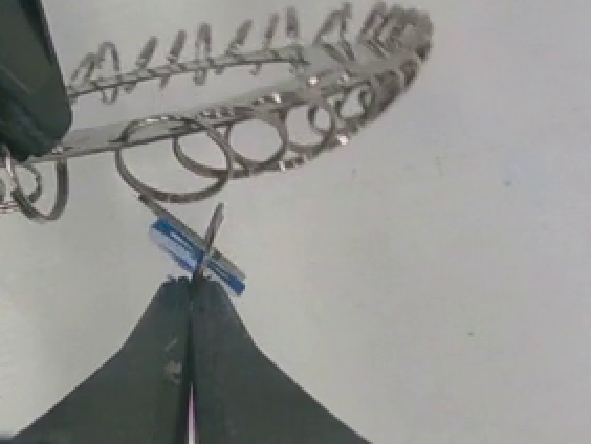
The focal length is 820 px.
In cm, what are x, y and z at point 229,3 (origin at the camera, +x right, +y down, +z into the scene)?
(-3.3, -10.8, 40.2)

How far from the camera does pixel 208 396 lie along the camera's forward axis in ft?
0.32

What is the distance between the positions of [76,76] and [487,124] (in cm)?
20.7

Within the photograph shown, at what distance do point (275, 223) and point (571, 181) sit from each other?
15.4 cm

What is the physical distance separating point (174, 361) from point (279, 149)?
30.5cm

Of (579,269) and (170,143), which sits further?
(579,269)

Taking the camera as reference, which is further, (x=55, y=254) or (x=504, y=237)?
(x=504, y=237)

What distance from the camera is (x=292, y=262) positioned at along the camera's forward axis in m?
0.40

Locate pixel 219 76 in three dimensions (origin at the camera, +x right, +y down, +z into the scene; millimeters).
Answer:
(-38, -72, 399)

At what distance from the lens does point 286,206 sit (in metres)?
0.40

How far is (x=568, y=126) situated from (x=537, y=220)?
51 mm

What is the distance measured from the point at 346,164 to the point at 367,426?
0.13 m

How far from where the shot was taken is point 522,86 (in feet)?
1.41

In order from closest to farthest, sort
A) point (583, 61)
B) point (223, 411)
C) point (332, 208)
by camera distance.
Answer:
point (223, 411), point (332, 208), point (583, 61)

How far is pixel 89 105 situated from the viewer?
0.39m

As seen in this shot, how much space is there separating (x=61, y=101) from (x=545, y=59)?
1.130ft

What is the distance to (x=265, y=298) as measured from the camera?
0.40 m

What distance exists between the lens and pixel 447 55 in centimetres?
42.3

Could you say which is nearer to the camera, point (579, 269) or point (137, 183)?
point (137, 183)

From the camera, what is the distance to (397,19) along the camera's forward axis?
418mm

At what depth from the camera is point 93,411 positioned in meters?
0.09

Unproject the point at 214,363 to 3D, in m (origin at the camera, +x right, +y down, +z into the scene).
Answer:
(-0.010, 0.018, 0.105)

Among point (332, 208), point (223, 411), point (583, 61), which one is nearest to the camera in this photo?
point (223, 411)
